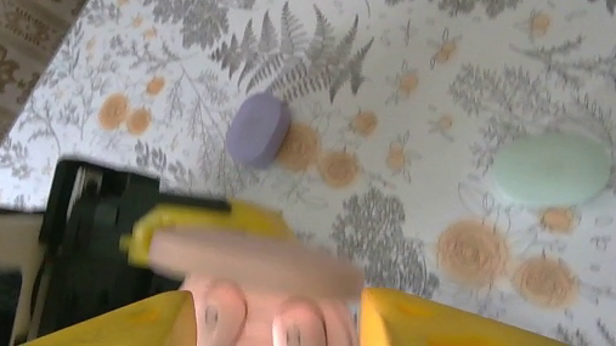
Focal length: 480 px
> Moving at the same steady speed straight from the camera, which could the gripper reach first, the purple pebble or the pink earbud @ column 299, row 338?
the pink earbud
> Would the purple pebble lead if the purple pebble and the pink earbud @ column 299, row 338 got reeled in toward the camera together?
no
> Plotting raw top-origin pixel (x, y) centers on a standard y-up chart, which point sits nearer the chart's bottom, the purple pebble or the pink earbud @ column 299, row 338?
the purple pebble
